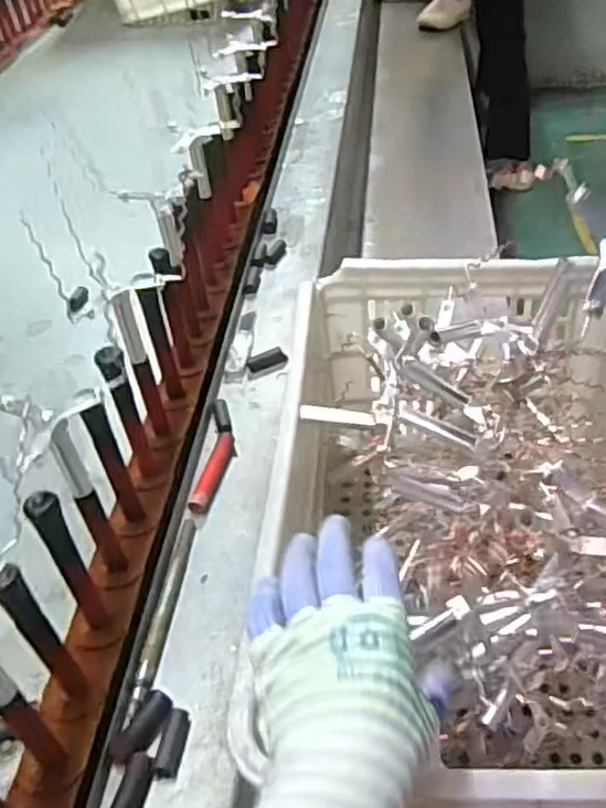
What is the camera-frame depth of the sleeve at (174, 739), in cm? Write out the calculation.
Opposite edges: (183, 708), (161, 781)
Actual size parallel to the image plane: about 5.3 cm
Size in the image = sqrt((183 - 161)^2 + (781 - 708)^2) = 76 px
Focal length: about 740 px
Distance = focal length * actual size / size in the image = 740 * 5.3 / 76 = 51.6 cm
